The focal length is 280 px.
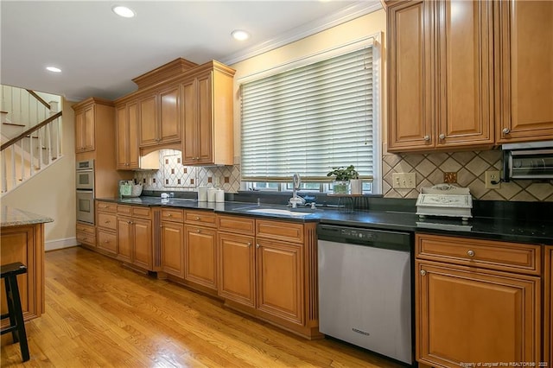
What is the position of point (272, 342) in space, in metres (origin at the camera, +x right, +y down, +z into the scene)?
(-0.03, 1.15, 2.03)

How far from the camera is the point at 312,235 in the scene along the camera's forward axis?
205 cm

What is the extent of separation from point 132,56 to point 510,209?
401 cm

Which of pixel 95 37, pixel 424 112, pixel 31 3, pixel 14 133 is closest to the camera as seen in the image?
pixel 424 112

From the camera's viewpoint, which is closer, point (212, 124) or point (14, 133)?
point (212, 124)

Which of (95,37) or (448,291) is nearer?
(448,291)

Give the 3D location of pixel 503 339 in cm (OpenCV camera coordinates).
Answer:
(111, 76, 138)

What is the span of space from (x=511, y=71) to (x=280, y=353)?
222 cm

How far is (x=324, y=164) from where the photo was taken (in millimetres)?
2719

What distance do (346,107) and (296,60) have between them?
79 centimetres

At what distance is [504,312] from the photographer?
1.37 meters

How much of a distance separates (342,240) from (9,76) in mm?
4999

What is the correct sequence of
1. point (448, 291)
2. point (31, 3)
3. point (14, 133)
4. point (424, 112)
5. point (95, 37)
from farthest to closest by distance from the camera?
point (14, 133), point (95, 37), point (31, 3), point (424, 112), point (448, 291)

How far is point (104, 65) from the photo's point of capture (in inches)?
144

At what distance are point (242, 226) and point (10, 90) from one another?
5.45 metres

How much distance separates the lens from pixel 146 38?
117 inches

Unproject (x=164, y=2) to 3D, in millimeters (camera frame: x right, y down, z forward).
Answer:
(-944, -1534, 2371)

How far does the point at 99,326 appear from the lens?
89.6 inches

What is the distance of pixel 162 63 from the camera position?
361 cm

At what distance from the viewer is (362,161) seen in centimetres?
247

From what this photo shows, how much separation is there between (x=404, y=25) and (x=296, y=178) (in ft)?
4.78

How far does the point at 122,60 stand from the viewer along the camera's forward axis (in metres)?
3.50
